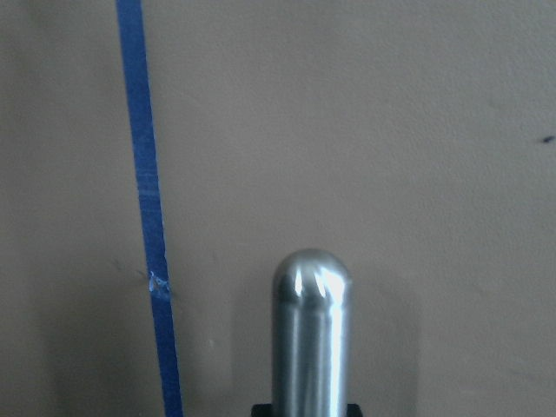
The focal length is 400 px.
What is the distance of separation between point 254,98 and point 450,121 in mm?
64

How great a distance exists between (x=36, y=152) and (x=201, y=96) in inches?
3.10

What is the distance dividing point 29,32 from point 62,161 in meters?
0.049

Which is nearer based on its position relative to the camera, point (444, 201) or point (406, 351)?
point (444, 201)

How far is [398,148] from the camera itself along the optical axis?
133 mm

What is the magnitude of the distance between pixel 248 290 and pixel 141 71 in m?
0.092

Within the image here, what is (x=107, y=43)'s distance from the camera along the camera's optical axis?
0.145 meters

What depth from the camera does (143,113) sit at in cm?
15.0

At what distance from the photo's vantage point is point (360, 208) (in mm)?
142

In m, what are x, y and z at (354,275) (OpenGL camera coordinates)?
(0.028, -0.024, -0.150)

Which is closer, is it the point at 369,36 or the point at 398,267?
the point at 369,36

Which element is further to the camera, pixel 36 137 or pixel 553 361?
pixel 36 137

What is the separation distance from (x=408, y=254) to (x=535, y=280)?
42 millimetres

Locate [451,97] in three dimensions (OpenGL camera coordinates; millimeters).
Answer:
(53, 35, -125)

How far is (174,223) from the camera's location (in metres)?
0.162

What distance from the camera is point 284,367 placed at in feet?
0.511

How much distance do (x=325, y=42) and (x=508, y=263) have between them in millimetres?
95

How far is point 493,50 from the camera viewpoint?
0.387ft

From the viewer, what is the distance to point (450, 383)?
155 millimetres

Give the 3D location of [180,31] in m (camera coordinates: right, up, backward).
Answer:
(-0.033, 0.061, -0.138)

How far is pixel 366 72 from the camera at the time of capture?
12.8 cm
